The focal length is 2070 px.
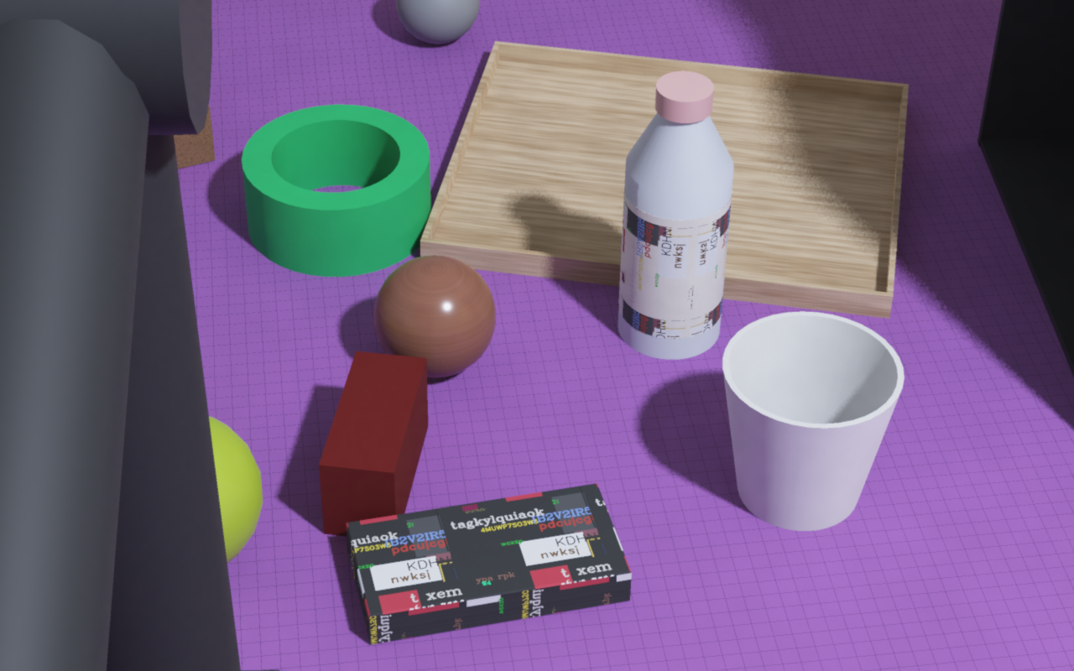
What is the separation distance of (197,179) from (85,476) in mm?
843

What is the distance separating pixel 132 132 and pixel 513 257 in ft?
2.311

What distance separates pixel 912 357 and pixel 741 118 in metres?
0.249

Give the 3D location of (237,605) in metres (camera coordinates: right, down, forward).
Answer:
(-0.146, 0.131, 1.005)

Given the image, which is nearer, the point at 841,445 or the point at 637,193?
the point at 841,445

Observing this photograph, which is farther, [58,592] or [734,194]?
[734,194]

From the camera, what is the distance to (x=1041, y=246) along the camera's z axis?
1.232 meters

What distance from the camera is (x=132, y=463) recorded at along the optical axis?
609 mm

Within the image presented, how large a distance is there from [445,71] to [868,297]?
14.12 inches

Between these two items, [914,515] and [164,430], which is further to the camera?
[914,515]

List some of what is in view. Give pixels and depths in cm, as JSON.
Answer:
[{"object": "block", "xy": [374, 440], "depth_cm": 102.8}, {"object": "bottle", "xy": [675, 225], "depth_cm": 109.5}]

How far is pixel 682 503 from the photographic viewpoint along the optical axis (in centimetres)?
106.4

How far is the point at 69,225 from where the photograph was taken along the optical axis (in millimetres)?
480

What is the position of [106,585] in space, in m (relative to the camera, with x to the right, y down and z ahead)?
(-0.095, 0.055, 0.458)

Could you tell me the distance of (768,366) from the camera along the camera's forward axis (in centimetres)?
106.4

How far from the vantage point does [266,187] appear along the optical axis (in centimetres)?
119.4

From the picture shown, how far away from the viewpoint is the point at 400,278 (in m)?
1.108

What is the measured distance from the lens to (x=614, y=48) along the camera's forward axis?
4.626 feet
